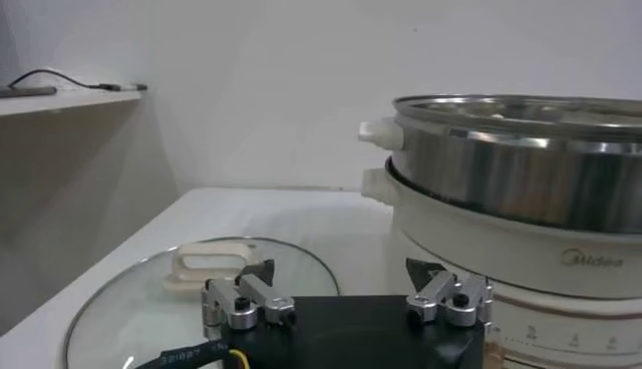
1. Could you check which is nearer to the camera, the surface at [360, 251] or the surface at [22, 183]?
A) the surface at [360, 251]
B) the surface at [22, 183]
A) the surface at [360, 251]
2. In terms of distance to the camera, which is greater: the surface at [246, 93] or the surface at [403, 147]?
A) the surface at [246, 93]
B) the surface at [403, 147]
A) the surface at [246, 93]
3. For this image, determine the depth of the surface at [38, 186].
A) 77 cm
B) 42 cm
A) 77 cm
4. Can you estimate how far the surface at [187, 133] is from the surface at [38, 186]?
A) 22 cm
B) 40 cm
B) 40 cm
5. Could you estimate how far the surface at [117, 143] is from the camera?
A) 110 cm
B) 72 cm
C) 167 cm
B) 72 cm
